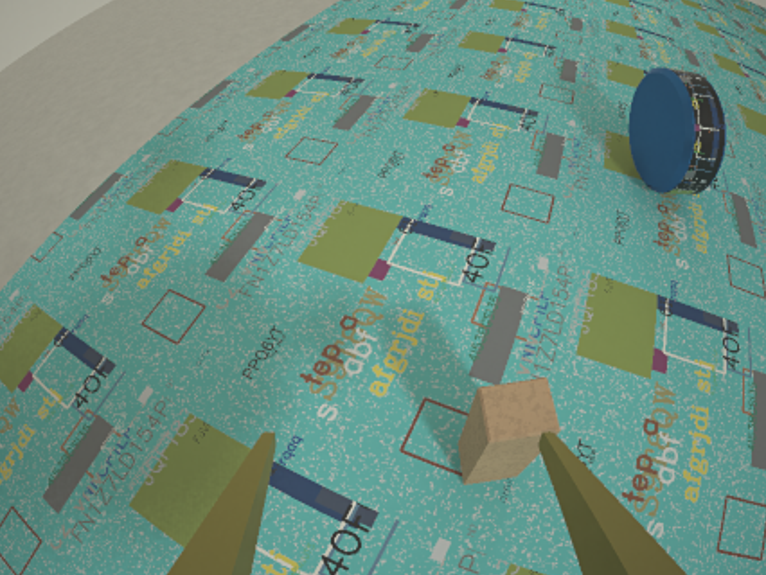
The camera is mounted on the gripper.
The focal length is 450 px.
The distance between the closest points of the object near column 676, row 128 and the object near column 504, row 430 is 7.3 inches.
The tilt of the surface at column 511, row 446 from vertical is 1 degree.
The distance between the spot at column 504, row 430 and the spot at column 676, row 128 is 8.7 inches.
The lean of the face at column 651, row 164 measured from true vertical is 0 degrees.
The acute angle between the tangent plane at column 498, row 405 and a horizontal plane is 0 degrees.
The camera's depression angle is 53 degrees.
